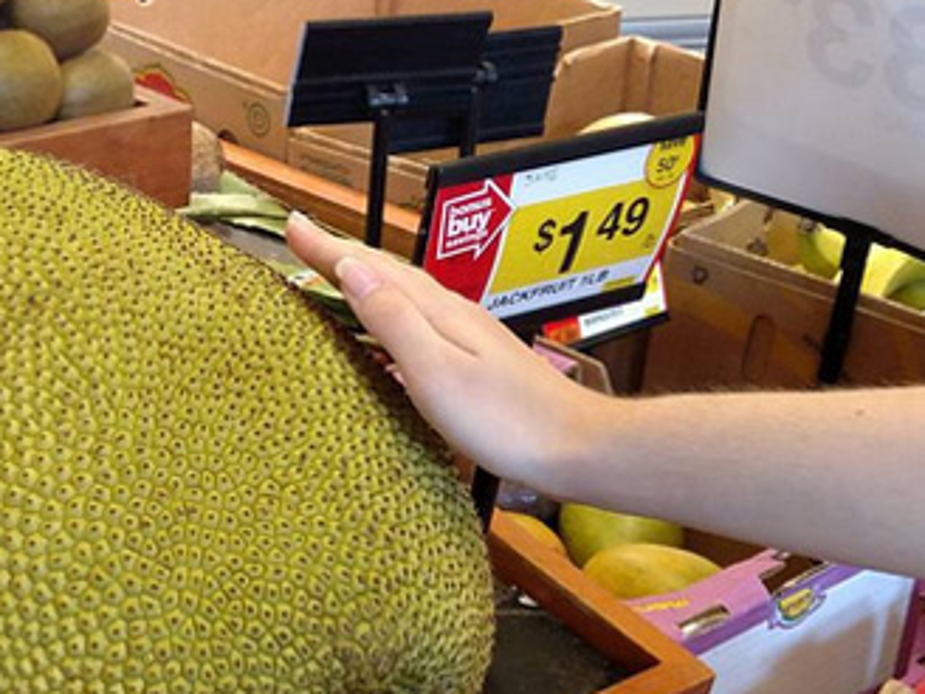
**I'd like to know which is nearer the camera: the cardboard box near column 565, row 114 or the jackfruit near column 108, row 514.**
jackfruit

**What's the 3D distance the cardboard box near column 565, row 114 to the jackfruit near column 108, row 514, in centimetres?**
110.9

